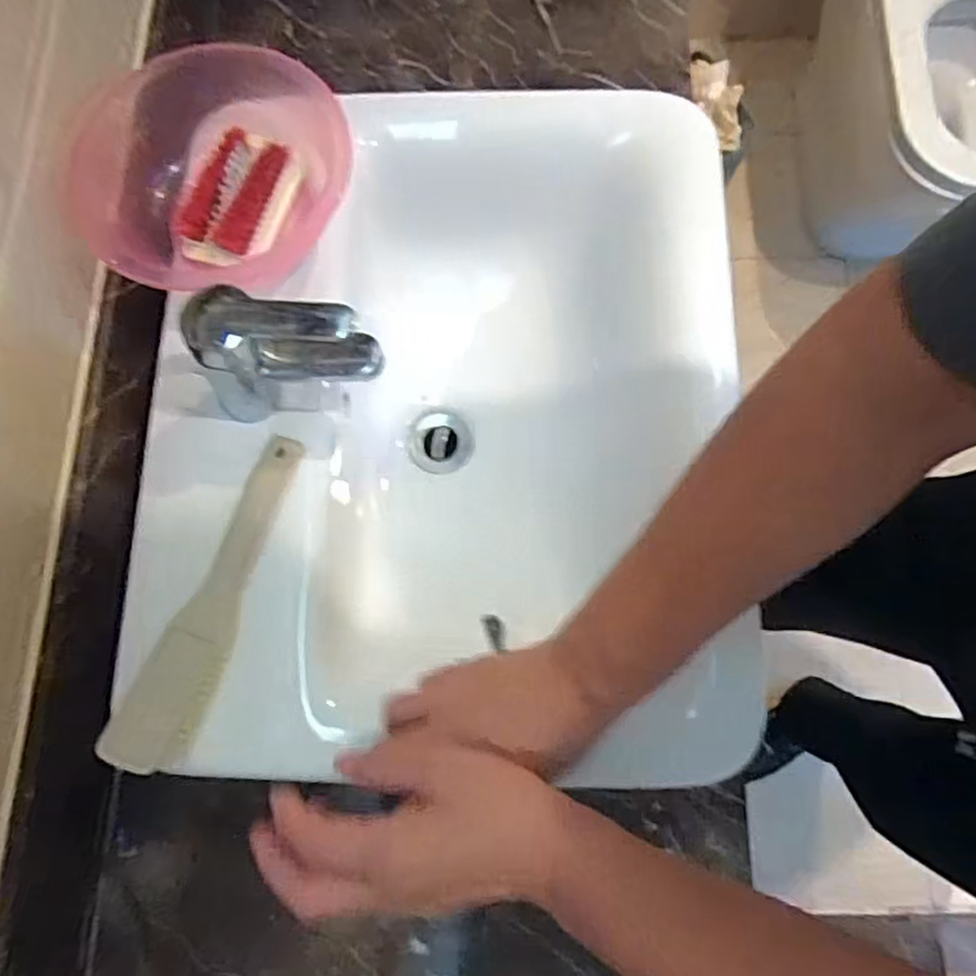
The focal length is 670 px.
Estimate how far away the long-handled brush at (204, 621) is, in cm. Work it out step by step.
Edge pixels: (303, 447), (119, 770)
Actual span across the view ≈ 24.7 cm
Span in pixels = √((303 - 119)² + (770 - 447)²) = 372 px
Distance from the camera = focal length · actual span / span in pixels = 670 · 24.7 / 372 = 44.5 cm
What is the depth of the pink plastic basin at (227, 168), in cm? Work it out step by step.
Edge pixels: (68, 164), (353, 164)
Actual span across the view ≈ 21.5 cm
Span in pixels = 353 - 68 = 285 px
Distance from the camera = focal length · actual span / span in pixels = 670 · 21.5 / 285 = 50.5 cm
